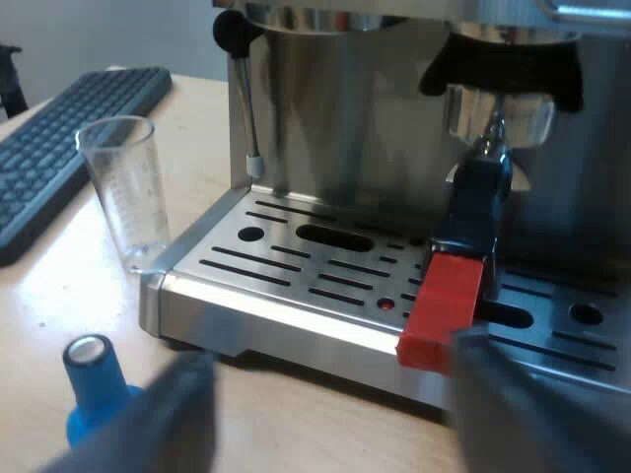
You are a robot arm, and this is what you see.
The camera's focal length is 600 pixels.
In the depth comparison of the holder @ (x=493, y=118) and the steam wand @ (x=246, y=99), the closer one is the holder.
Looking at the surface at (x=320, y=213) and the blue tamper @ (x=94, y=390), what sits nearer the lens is the blue tamper @ (x=94, y=390).
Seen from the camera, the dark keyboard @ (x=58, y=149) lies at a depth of 61.8cm.
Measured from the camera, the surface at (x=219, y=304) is 37.2cm away.
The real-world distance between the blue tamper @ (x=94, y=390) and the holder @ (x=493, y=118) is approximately 24.8cm.
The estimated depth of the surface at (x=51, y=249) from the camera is 50.8cm.
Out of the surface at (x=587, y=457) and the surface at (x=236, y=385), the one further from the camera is the surface at (x=236, y=385).
